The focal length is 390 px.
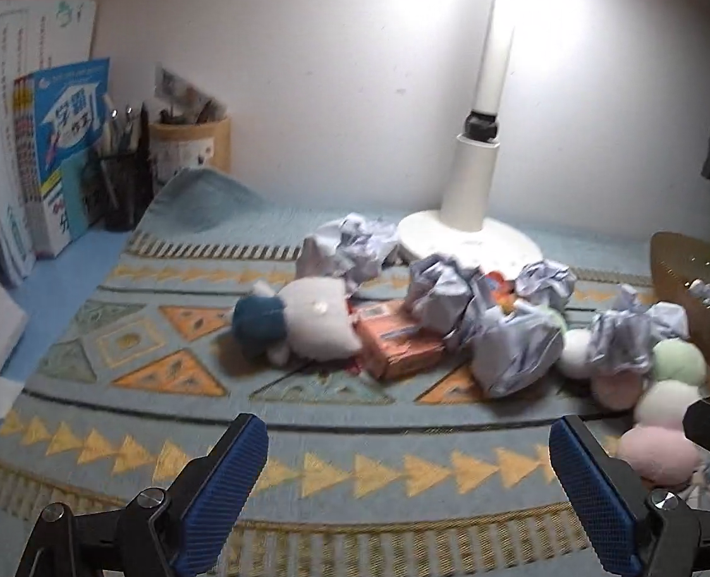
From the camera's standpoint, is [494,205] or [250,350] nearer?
[250,350]

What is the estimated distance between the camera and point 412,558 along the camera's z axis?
0.462ft

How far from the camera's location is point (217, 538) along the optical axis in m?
0.07

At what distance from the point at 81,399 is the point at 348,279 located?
0.20m

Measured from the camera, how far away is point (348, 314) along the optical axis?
253mm

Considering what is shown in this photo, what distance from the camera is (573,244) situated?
0.45 meters

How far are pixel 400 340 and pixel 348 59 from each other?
1.065ft

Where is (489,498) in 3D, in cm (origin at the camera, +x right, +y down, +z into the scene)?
(6.6, 10.6, 16.7)

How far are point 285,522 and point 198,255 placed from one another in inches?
10.88

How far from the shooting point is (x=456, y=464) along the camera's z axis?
186 mm

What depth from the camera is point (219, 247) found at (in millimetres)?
373

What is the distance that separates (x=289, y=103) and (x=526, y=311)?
1.122ft

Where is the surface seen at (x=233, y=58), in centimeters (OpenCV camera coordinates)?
(-14.7, -26.4, 37.7)

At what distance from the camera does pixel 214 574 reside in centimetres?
12.7

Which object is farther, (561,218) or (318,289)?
(561,218)

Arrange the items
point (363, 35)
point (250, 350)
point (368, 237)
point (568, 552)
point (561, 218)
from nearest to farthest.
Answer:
point (568, 552), point (250, 350), point (368, 237), point (363, 35), point (561, 218)

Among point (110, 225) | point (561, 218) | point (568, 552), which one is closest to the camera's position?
point (568, 552)

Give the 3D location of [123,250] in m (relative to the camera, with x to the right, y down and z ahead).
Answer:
(-0.235, -0.041, 0.342)

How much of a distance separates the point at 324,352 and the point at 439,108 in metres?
0.32

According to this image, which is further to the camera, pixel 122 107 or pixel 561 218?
pixel 561 218

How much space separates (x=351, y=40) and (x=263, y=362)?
350 millimetres

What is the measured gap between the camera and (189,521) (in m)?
0.07

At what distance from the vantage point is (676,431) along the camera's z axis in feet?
0.53
